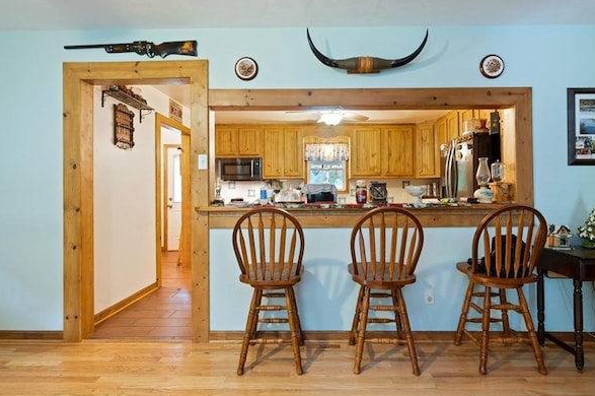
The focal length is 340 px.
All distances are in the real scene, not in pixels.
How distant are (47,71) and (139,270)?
6.58 ft

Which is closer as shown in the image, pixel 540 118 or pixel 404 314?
pixel 404 314

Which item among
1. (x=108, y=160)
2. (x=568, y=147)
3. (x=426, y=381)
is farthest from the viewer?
(x=108, y=160)

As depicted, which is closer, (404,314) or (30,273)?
(404,314)

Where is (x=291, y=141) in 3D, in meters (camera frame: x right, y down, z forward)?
(-0.10, -0.92, 5.63)

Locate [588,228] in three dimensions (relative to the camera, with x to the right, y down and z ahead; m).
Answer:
(1.90, 0.20, 2.18)

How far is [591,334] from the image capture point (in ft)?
7.88

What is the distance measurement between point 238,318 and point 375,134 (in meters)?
4.03

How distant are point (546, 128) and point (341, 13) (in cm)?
169

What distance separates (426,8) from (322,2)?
2.26ft

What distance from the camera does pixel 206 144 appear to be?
100.0 inches

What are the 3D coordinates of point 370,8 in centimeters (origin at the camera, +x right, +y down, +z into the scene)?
(48, -124, 227)

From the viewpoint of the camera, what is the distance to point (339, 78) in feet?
8.29

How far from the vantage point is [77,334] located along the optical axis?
253 cm

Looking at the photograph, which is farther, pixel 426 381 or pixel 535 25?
pixel 535 25

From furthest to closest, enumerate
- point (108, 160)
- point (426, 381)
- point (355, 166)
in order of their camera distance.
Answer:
point (355, 166)
point (108, 160)
point (426, 381)

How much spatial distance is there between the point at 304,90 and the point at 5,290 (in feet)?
8.76

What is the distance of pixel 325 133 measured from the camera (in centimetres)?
568

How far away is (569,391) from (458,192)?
2189 mm

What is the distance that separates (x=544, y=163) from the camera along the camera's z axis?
7.99ft

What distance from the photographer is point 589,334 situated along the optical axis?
2404 millimetres

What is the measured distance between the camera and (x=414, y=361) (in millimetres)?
1976

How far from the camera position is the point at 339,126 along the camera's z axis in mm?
5704
